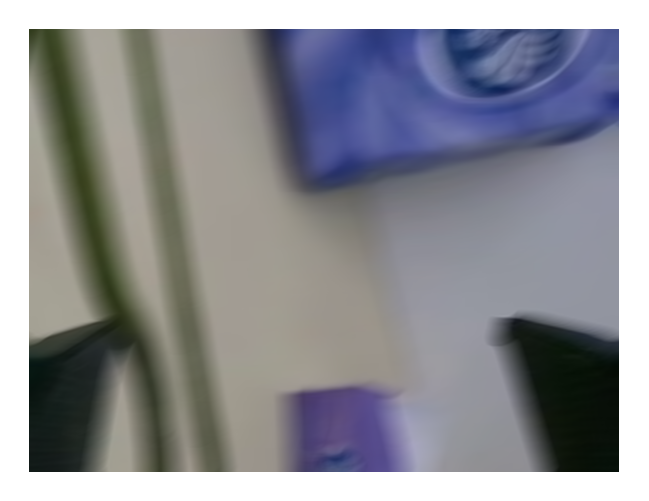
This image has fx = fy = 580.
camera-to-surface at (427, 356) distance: 65.0 centimeters
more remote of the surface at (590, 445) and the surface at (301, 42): the surface at (301, 42)
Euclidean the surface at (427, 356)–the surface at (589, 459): 58.3 centimeters
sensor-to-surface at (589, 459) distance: 8.0 centimeters
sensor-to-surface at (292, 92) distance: 47.3 centimeters
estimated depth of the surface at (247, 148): 44.4 centimeters
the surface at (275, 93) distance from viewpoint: 50.4 centimeters
